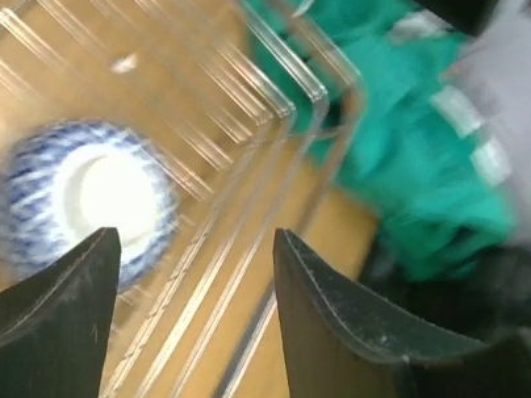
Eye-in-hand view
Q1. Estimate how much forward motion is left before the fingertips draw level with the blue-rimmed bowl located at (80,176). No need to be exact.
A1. Around 9 cm forward.

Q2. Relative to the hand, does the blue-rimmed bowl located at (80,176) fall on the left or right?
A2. Left, that's it.

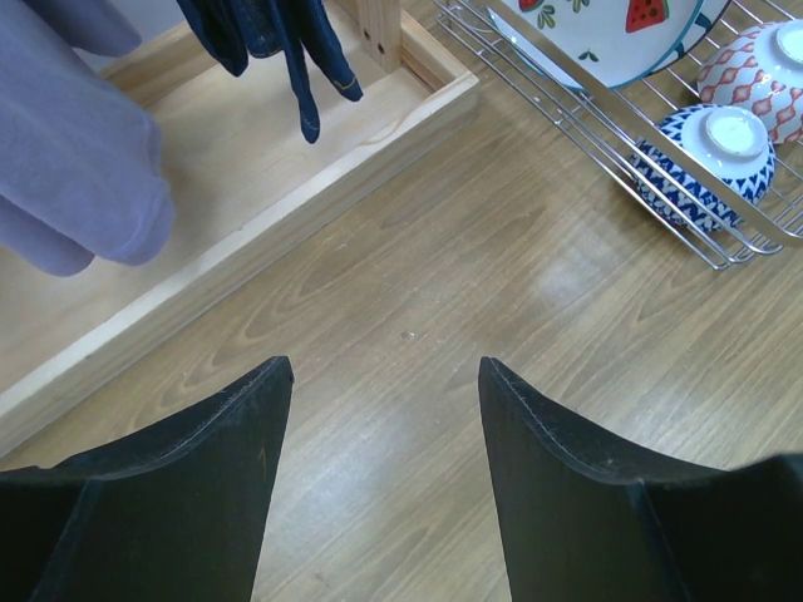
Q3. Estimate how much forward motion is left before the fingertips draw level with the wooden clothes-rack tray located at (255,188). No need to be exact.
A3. Around 30 cm forward.

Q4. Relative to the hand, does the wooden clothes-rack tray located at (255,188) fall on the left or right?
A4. Left, that's it.

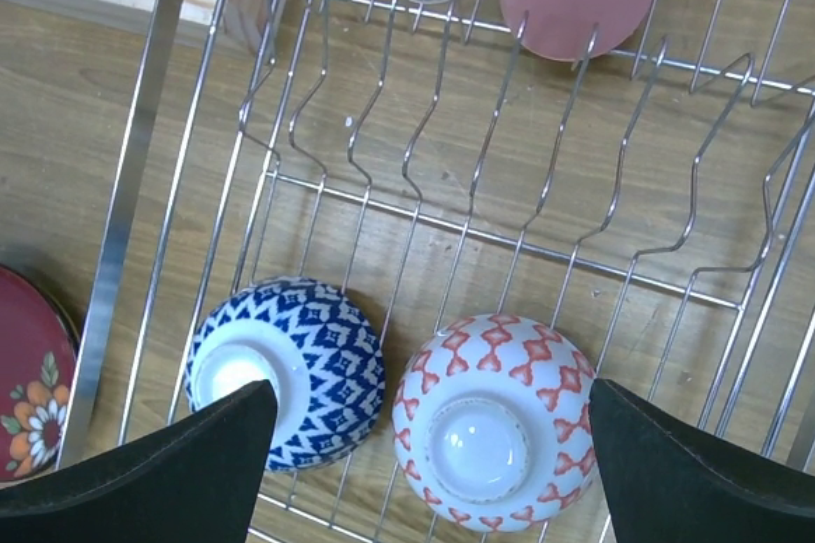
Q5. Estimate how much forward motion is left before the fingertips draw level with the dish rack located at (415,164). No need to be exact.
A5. Around 21 cm forward.

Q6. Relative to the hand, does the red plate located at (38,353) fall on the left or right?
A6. Left, that's it.

